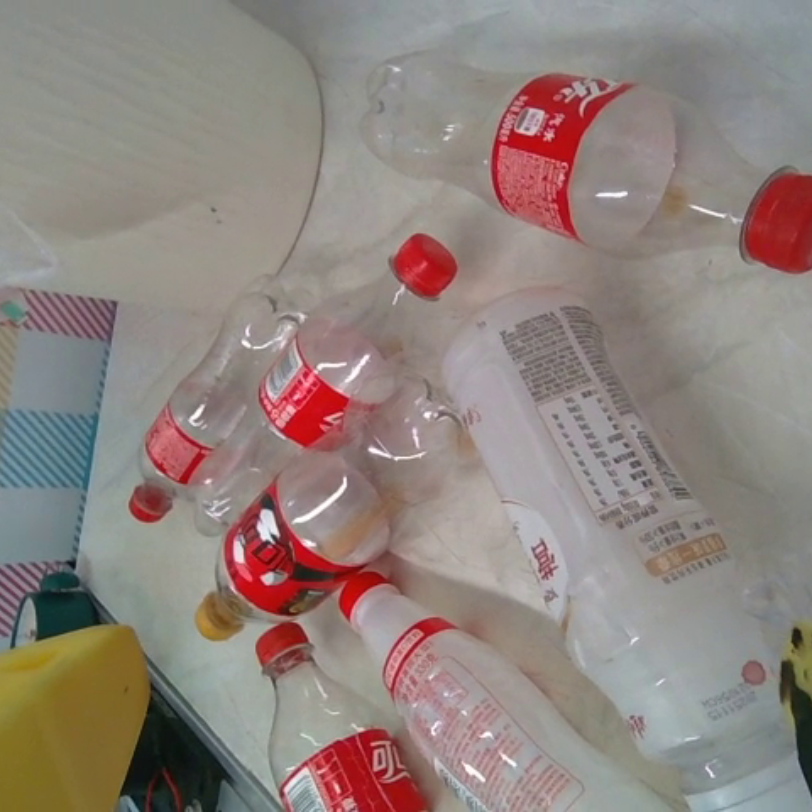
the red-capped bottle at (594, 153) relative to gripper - Right 4.9 centimeters, then up 5.0 centimeters, then forward 18.7 centimeters.
